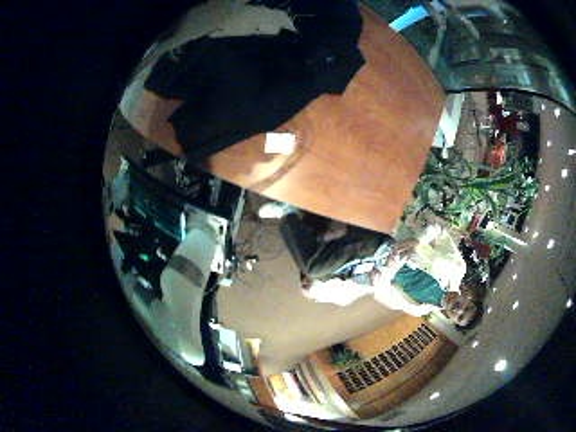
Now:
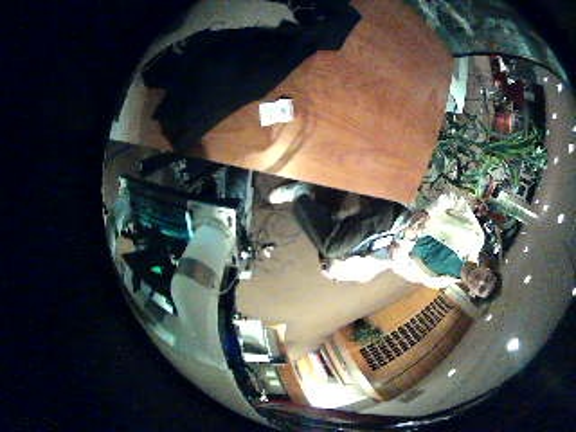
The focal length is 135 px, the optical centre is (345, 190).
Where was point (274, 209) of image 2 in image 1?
[261, 224]
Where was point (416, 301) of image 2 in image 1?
[399, 329]
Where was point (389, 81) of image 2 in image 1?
[378, 123]
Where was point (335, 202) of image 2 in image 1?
[322, 224]
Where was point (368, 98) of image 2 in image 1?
[357, 137]
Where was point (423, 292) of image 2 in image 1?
[406, 320]
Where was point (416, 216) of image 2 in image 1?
[398, 246]
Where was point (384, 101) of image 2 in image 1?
[371, 141]
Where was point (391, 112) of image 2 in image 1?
[377, 151]
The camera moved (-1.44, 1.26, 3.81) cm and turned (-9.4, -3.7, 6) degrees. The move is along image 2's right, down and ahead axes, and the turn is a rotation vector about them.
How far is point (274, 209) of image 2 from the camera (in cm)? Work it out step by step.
In image 1: (261, 224)
Lens distortion: too large to triangulate
Depth by eye ~ 96.4 cm
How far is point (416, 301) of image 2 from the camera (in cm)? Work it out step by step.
In image 1: (399, 329)
Lens distortion: too large to triangulate
Depth by eye ~ 317.3 cm
